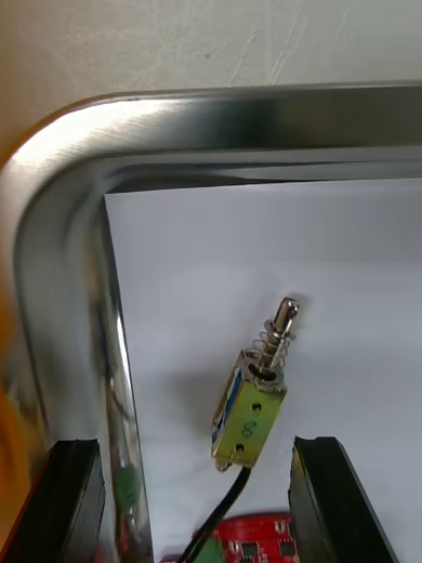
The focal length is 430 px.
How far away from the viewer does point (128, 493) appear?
15.3 centimetres

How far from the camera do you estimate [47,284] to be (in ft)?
0.343

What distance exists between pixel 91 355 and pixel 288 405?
65 millimetres

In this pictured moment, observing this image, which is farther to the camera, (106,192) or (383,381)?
(383,381)

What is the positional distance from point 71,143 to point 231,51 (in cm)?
5.0

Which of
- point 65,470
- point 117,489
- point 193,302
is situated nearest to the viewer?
point 65,470

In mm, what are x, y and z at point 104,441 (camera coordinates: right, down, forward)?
(-34, 50, 137)

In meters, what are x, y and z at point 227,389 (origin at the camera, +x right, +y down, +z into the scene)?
(0.005, 0.034, 0.138)

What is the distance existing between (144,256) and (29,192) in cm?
4.2

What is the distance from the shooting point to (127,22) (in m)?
0.102

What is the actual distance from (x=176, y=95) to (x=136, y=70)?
0.114 feet

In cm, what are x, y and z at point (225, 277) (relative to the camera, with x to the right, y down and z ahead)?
(0.4, -0.1, 12.6)

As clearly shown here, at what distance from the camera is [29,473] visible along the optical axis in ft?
0.386

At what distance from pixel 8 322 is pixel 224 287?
0.059 meters

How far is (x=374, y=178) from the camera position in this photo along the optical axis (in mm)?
113

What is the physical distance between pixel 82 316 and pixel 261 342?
5.4cm

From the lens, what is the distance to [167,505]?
0.160 metres

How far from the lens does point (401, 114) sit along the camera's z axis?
0.080 meters

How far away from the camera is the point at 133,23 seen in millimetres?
102

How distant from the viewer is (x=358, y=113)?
8.0 centimetres

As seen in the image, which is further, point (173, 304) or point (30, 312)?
point (173, 304)

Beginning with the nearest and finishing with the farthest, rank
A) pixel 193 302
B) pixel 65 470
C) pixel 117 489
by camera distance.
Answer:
pixel 65 470, pixel 193 302, pixel 117 489

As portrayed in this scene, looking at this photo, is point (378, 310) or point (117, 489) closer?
point (378, 310)
